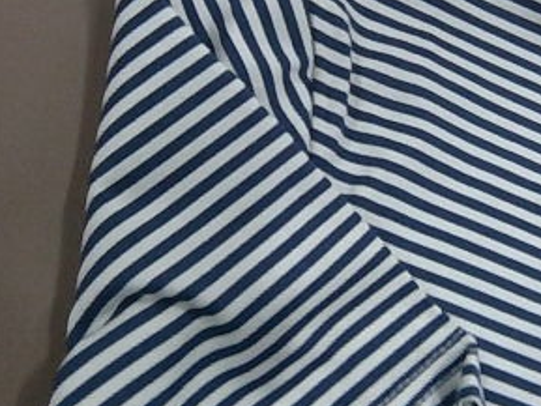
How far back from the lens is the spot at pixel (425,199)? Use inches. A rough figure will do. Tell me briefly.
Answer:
In this image, the depth of the spot at pixel (425,199) is roughly 10 inches.
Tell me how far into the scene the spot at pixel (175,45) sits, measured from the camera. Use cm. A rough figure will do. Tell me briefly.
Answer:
The estimated depth of the spot at pixel (175,45) from the camera is 22 centimeters.
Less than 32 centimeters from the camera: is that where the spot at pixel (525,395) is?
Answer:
yes
